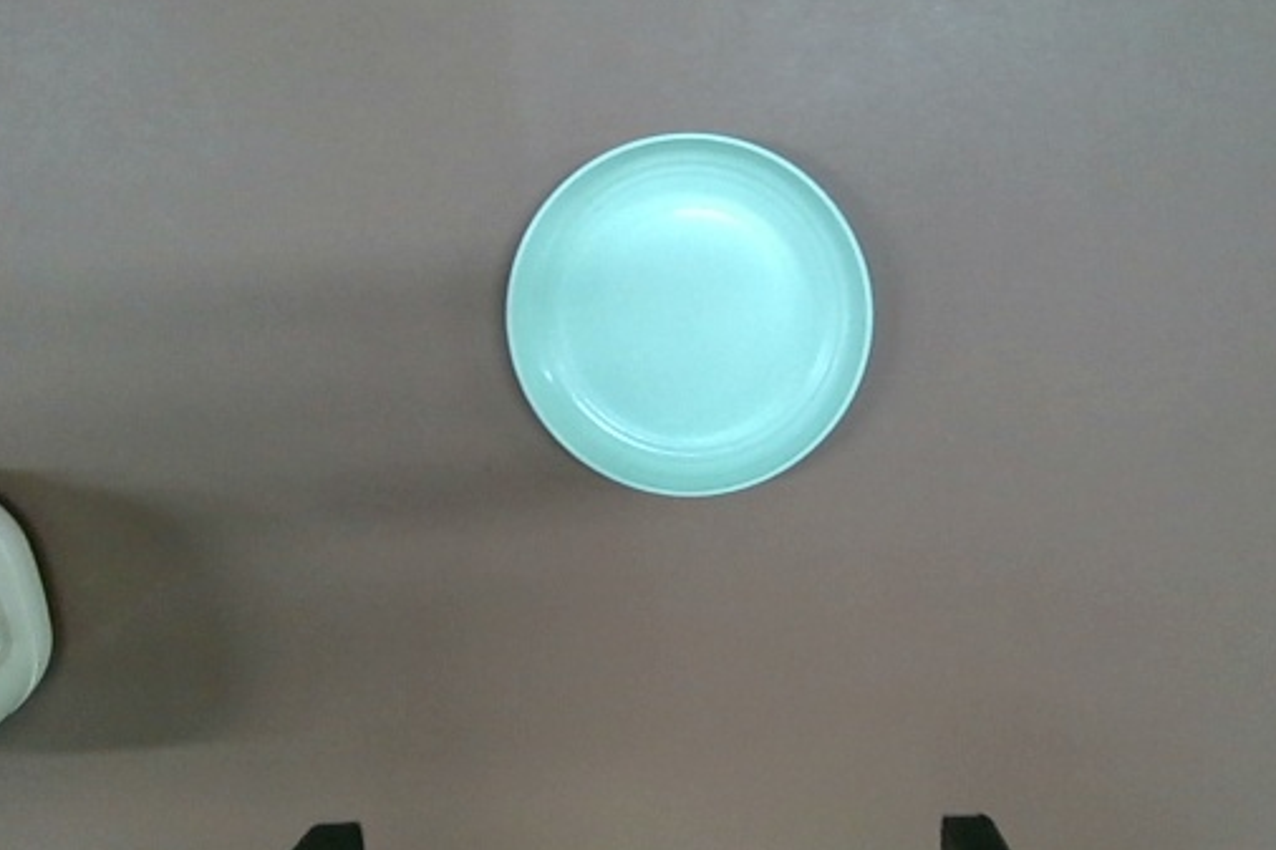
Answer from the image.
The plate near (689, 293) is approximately 20 centimetres in width.
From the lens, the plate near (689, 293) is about 54 centimetres away.
